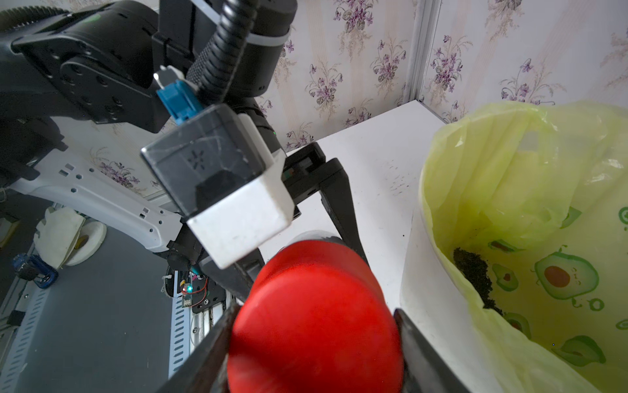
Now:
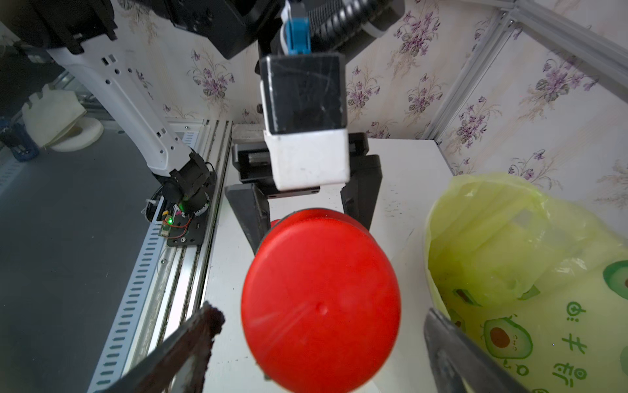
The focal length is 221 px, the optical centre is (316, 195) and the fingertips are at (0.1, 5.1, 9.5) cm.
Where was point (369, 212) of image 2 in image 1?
[351, 220]
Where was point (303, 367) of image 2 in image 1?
out of view
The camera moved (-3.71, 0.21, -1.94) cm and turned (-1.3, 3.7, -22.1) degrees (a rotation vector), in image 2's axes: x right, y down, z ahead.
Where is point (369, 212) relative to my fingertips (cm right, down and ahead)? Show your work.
Same point in image 1: (351, 220)
Lens distortion: small
Corrected for the turn = (351, 220) rotated by (1.3, -3.7, 22.1) degrees = (326, 223)
Parallax in x = 326 - 369 = -43 px
Pixels from centre = 326 - 316 = 10 px
Depth = (focal length * move right - pixels from centre * move ahead) / parallax = (221 * (-3.71) - 10 * (-1.94)) / (-43) = (-819.91 - (-19.4)) / (-43) = -800.51 / (-43) = 18.6 cm
Right of the camera = (x - centre x) * depth / focal length = (369 - 316) * 18.6 / 221 = 4.5 cm
Down from the camera = (y - centre y) * depth / focal length = (212 - 195) * 18.6 / 221 = 1.4 cm
From the fingertips = (right, down, depth) - fingertips = (4.5, 1.4, 18.6) - (0.1, 5.1, 9.5) = (4.4, -3.7, 9.1) cm
If I closed now, would that point be between the fingertips? no
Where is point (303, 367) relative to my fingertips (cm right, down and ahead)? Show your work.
Same point in image 1: out of view, so can't triangulate
Depth: about 8.2 cm
Right of the camera: about -0.5 cm
Down from the camera: about 6.0 cm
From the fingertips = (right, down, depth) - fingertips = (-0.5, 6.0, 8.2) - (0.1, 5.1, 9.5) = (-0.6, 0.9, -1.3) cm
If I closed now, would that point be between the fingertips? yes
